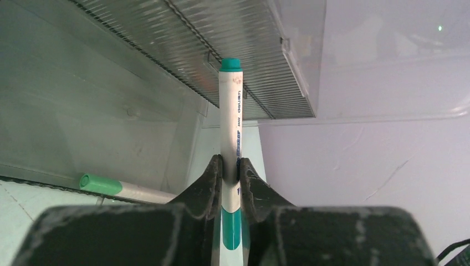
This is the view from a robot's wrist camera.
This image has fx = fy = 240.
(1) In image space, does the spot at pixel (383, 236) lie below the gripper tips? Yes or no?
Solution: yes
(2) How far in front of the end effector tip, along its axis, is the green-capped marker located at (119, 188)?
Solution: 1.1 cm
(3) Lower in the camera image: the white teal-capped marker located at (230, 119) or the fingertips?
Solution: the fingertips
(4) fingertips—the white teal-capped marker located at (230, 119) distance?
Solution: 3.5 cm
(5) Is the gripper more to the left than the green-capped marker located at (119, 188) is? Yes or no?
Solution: no
